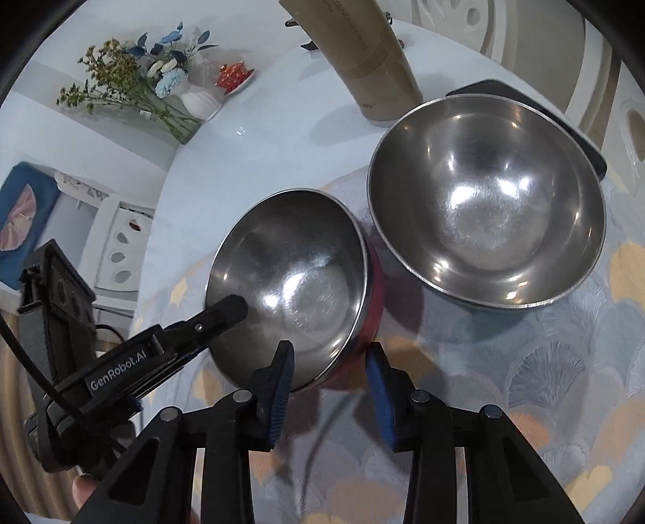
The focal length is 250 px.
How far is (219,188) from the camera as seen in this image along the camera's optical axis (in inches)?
13.25

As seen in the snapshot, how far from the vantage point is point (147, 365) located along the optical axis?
0.254 feet

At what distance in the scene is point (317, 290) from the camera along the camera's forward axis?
0.164 meters

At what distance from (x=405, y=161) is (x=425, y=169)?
0.49 inches

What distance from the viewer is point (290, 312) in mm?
168

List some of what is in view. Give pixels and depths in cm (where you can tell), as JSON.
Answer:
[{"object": "red bowl", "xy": [294, 274], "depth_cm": 17.0}, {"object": "blue bowl", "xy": [484, 202]}, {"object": "small red dish", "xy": [236, 75]}]

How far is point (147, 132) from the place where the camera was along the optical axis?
53.0cm

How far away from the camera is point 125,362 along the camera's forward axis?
72mm

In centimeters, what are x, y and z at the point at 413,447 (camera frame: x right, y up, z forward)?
(2.7, -4.9, 6.1)

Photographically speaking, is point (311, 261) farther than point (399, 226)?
Yes

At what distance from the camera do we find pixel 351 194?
0.607 feet

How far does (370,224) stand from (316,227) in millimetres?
43

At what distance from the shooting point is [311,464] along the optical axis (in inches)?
5.69

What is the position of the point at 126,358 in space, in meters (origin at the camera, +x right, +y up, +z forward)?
(-0.078, -0.029, 0.071)

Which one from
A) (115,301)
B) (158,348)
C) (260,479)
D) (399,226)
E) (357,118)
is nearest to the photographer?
(158,348)

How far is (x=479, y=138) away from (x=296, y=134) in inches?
9.68

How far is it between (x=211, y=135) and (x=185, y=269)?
1.269 ft

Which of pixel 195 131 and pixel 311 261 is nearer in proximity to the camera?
pixel 311 261
